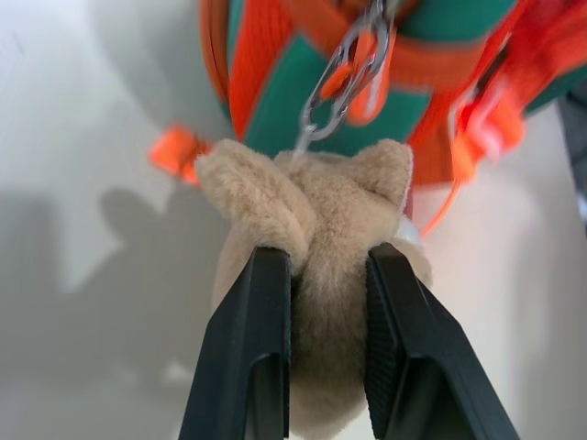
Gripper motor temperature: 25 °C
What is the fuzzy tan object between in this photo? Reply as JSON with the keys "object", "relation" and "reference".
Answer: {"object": "fuzzy tan object", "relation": "between", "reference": "black gripper fingers"}
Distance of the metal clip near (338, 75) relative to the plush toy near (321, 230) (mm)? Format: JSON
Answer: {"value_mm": 41}
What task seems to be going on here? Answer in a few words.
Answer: Grasping a small plush toy
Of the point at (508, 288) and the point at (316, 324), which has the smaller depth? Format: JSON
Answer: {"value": "point at (316, 324)"}
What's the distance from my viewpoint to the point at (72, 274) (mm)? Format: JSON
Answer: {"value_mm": 145}
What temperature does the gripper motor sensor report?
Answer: The gripper motor temperature is 25 °C.
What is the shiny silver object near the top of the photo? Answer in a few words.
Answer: A metal clip
